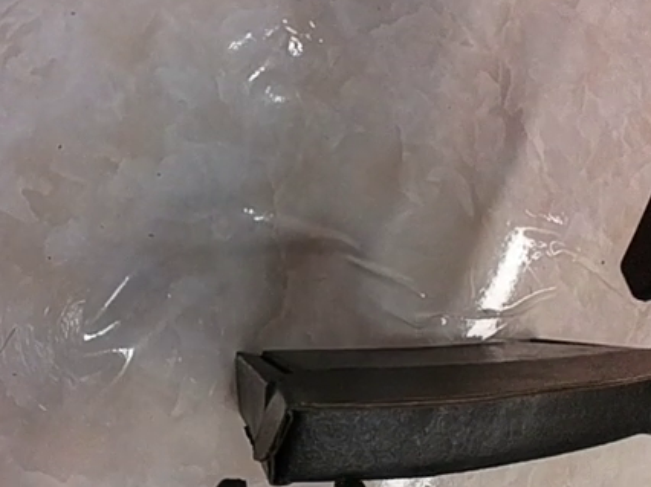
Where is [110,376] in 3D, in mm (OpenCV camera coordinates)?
(-80, 50, 187)

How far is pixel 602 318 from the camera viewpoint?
0.788ft

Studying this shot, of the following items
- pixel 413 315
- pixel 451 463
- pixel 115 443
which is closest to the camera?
pixel 451 463

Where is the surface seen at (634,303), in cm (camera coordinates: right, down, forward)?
(15.9, 3.1, 24.6)

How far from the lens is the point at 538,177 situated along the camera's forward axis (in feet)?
0.787

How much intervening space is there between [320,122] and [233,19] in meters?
0.059

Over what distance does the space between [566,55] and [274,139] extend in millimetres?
164

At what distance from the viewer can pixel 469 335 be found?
0.222 metres

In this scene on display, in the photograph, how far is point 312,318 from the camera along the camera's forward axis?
0.207 m

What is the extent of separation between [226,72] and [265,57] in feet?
0.058

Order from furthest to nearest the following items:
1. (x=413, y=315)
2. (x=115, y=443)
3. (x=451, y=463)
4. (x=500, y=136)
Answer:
1. (x=500, y=136)
2. (x=413, y=315)
3. (x=115, y=443)
4. (x=451, y=463)

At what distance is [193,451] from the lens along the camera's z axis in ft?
0.626

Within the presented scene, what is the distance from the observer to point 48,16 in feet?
0.643

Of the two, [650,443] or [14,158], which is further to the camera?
[650,443]

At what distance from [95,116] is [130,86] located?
0.062 feet

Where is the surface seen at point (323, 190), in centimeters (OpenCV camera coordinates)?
(-0.1, -2.1, 21.4)

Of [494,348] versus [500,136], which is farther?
[500,136]

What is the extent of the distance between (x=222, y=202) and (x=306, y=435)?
11.0cm

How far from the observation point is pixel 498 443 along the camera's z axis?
129mm

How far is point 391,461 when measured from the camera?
12.4 centimetres

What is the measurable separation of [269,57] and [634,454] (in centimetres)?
26.6

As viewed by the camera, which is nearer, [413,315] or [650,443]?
[413,315]

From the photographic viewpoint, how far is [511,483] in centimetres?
21.9
